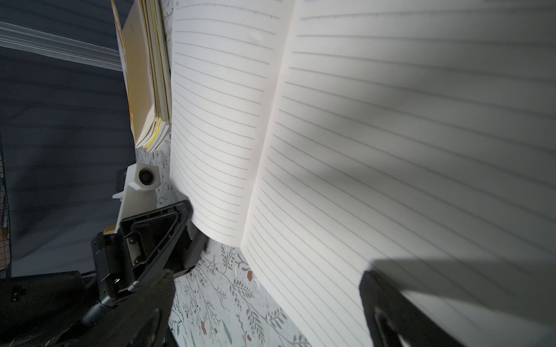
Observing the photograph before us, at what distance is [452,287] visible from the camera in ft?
0.240

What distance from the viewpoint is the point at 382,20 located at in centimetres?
8.1

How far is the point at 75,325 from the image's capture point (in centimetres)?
20.9

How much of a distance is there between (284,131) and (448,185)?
8.4 centimetres

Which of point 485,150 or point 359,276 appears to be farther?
point 359,276

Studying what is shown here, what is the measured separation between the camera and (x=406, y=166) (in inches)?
3.19

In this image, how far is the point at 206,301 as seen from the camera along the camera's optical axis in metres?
0.268

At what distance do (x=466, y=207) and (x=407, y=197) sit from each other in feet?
0.058

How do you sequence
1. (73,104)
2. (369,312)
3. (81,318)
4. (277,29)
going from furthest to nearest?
(73,104) > (81,318) > (277,29) > (369,312)

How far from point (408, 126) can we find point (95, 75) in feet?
2.944

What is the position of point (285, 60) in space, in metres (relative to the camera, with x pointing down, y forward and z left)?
(-0.063, 0.119, -0.010)

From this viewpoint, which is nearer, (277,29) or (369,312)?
(369,312)

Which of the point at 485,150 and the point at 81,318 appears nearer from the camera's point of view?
the point at 485,150

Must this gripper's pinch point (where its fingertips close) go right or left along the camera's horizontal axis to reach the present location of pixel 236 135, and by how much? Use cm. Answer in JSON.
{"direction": "left", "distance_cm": 2.6}

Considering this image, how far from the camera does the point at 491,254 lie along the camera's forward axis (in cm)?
6.5

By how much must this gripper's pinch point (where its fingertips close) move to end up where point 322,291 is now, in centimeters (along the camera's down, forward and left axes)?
(1.8, 2.3, -3.1)

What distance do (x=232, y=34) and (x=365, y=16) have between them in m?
0.082

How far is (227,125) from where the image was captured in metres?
0.148

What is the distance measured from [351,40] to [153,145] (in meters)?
0.400

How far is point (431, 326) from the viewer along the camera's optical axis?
0.061 meters

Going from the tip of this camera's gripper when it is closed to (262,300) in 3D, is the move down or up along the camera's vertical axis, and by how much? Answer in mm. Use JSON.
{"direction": "down", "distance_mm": 55}

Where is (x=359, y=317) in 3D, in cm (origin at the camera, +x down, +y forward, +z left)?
(7.1, 10.0, -4.7)

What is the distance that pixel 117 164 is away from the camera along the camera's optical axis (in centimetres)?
67.6

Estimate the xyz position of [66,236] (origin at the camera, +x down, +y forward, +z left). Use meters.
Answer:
(0.191, 0.592, 0.619)

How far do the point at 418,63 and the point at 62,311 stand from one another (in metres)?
0.320

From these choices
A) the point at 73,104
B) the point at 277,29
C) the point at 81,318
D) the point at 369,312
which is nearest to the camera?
the point at 369,312

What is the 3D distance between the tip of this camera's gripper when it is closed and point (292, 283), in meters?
0.050
